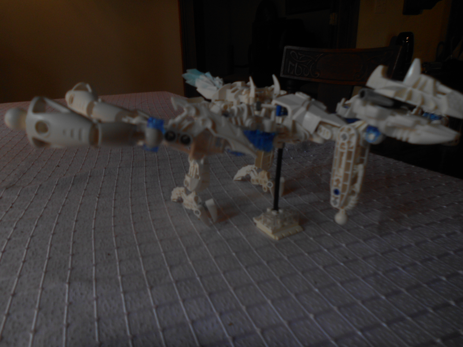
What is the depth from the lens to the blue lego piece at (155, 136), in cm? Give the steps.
Opposite edges: (157, 118), (150, 151)
Real size across the line of sight ≈ 2.9 cm
Size in pixels = √((157 - 150)² + (151 - 118)²) = 34 px
Focal length ≈ 350 px
Depth = focal length × real size / size in pixels = 350 × 2.9 / 34 = 29.9 cm
